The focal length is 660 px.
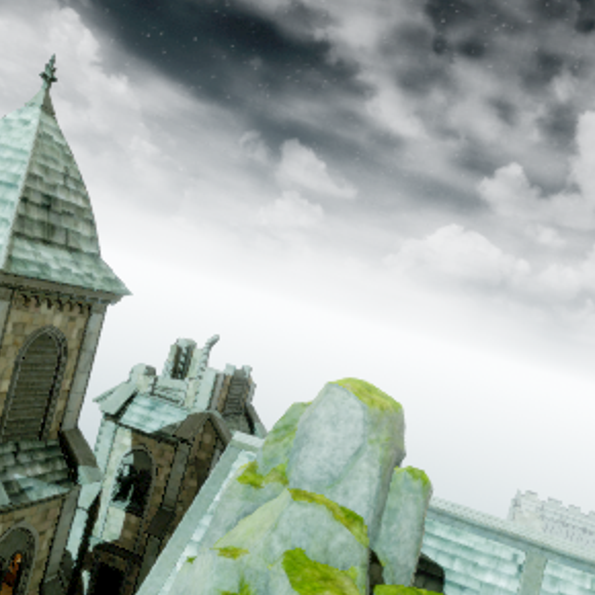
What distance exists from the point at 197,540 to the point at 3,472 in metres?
7.15

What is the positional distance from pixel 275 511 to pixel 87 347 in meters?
12.3

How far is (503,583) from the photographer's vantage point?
2108 cm

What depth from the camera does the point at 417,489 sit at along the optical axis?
46.9 ft

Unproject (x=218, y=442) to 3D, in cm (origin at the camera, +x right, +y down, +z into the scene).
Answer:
(-369, 717, 3165)

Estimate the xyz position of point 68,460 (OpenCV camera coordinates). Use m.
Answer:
(-7.44, 5.53, 22.02)

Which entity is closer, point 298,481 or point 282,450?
point 298,481

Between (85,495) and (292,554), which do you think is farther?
(85,495)

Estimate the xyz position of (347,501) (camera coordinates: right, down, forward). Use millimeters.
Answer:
(1138, 4541, 13976)

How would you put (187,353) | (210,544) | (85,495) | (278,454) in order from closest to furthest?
1. (210,544)
2. (278,454)
3. (85,495)
4. (187,353)

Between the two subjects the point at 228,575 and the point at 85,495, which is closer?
the point at 228,575

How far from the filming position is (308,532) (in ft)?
39.0

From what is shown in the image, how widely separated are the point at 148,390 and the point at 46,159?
49.5ft

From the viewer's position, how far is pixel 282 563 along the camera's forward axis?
11349 millimetres

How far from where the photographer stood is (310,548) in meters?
11.8

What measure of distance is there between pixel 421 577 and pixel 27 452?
13.5 meters

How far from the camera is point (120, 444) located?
32.6 meters

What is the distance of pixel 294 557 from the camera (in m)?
11.6

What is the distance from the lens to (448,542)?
73.3ft

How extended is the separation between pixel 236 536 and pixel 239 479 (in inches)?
80.8

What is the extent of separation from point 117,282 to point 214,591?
13.5 m

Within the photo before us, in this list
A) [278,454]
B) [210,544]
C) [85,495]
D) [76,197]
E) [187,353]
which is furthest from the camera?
[187,353]

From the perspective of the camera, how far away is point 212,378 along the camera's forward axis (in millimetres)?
32069
